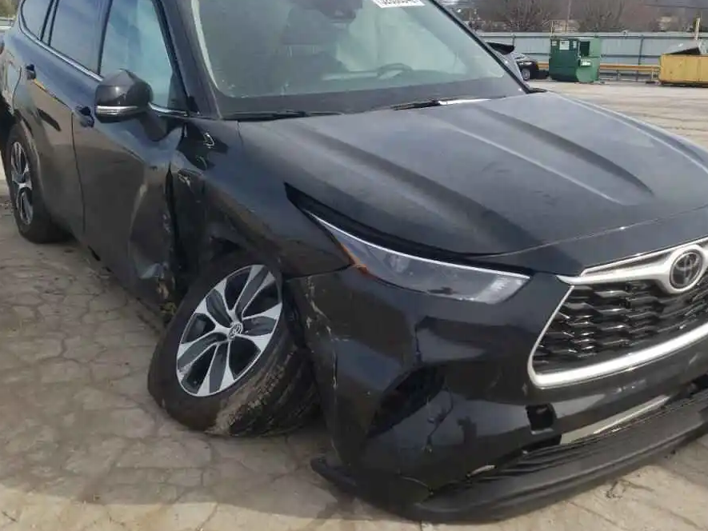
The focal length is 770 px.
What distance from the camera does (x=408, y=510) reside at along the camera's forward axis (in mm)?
2349

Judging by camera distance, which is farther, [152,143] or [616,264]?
[152,143]

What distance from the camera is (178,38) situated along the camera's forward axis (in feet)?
10.4

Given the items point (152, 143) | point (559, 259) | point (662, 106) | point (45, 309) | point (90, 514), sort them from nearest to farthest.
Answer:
point (559, 259), point (90, 514), point (152, 143), point (45, 309), point (662, 106)

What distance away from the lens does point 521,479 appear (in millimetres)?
2237

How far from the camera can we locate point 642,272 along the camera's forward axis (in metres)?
2.19

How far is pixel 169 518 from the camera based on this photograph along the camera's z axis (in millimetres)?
2565

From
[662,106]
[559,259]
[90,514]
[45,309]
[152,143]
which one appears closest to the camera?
[559,259]

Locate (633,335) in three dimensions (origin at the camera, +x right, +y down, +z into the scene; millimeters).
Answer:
(840, 211, 2281)

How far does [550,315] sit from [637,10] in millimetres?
81474

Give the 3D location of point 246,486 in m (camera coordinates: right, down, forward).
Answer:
(-0.37, 0.76, 2.71)

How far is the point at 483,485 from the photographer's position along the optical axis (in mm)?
2257

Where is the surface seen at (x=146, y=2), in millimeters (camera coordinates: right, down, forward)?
(-924, -1173, 3492)

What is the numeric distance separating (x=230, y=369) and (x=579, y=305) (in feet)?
4.33

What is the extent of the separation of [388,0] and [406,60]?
488 millimetres

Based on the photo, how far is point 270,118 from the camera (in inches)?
116

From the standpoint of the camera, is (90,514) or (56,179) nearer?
(90,514)

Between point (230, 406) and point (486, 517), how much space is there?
39.6 inches

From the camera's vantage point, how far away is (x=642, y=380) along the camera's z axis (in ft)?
7.61

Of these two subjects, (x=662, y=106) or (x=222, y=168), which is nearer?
(x=222, y=168)

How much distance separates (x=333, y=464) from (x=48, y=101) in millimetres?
2930

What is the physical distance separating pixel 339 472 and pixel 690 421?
3.91ft

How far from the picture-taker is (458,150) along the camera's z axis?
8.72 feet
